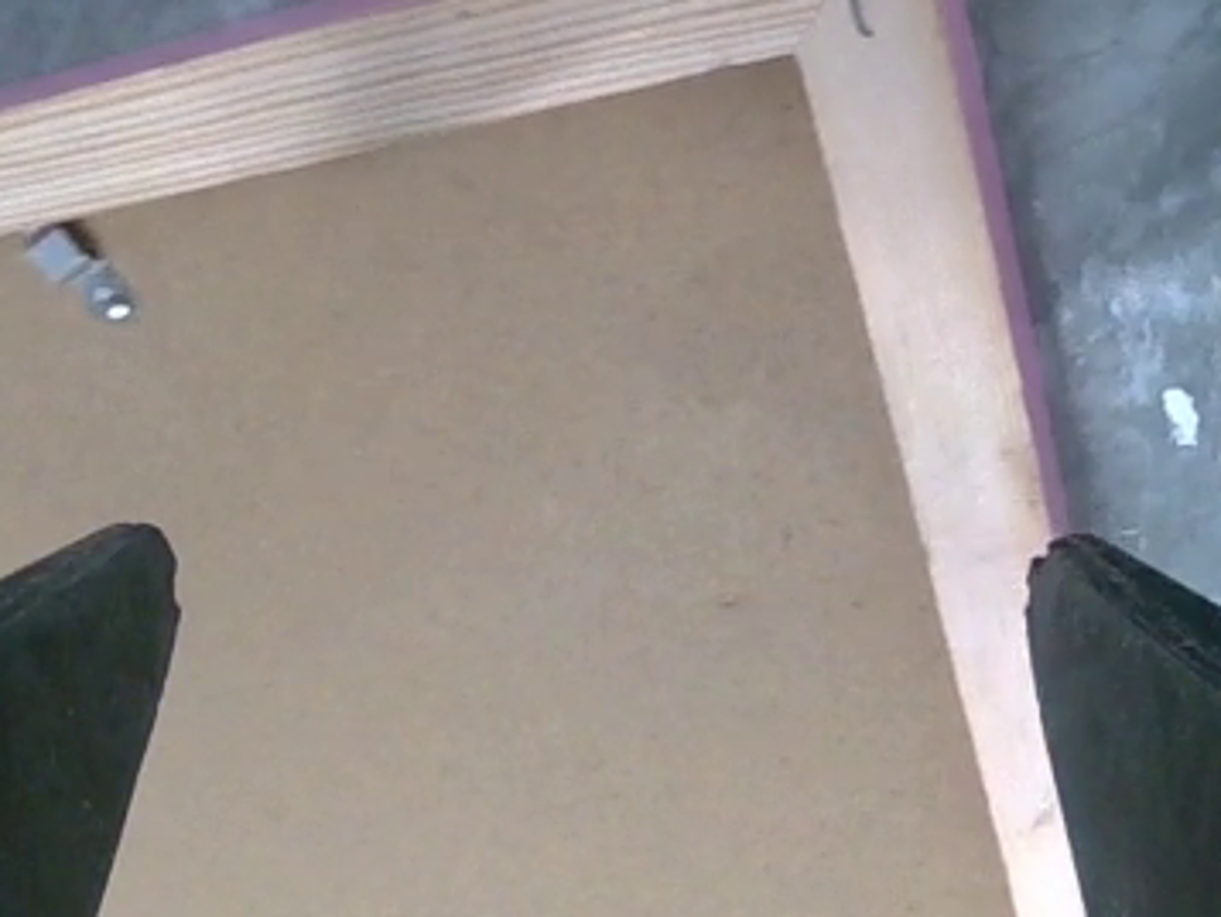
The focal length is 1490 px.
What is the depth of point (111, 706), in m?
0.134
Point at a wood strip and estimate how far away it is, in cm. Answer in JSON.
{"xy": [654, 8], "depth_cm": 15.8}
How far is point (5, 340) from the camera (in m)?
0.224
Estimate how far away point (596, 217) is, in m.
0.188
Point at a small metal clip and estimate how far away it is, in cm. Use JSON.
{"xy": [59, 248], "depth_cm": 21.2}
